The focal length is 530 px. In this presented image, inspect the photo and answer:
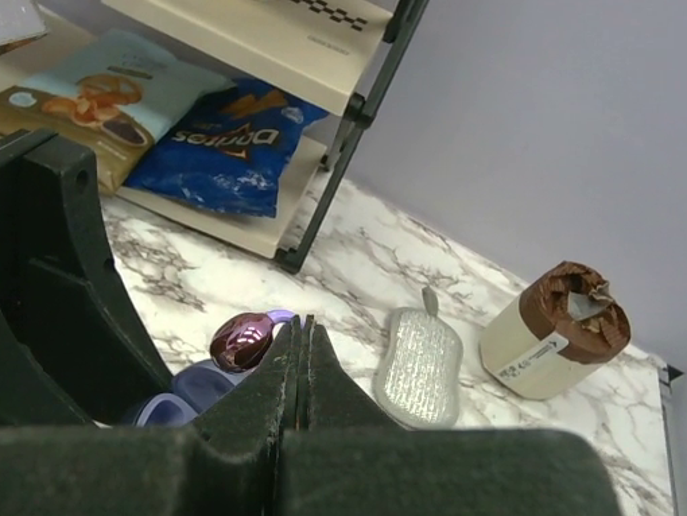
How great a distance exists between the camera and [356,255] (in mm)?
676

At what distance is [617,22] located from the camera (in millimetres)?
562

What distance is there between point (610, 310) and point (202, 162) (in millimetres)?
465

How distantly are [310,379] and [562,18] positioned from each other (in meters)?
0.604

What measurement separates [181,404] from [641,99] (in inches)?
24.13

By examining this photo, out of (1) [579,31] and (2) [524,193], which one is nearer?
(1) [579,31]

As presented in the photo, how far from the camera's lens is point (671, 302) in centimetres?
72.6

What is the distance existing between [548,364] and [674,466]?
0.259m

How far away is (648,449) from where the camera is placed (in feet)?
2.097

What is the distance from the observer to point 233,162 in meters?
0.564

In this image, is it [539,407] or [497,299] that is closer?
[539,407]

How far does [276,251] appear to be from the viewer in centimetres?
59.8

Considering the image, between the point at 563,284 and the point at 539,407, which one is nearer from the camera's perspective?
the point at 563,284

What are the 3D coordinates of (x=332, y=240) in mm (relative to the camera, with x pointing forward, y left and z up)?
(677, 15, 22)

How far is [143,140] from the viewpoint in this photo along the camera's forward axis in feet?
1.866

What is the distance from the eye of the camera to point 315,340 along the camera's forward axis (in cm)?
12.9

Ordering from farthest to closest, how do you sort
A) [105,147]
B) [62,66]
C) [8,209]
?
[62,66], [105,147], [8,209]

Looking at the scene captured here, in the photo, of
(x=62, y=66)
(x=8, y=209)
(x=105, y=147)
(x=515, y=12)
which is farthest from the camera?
(x=62, y=66)

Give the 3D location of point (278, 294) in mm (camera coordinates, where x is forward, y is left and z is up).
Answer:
(584, 73, -40)

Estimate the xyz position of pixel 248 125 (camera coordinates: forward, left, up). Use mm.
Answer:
(633, 114, 158)

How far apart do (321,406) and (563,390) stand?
1.921 feet

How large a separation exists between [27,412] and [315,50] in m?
0.435

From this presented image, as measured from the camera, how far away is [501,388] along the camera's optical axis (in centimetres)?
61.5
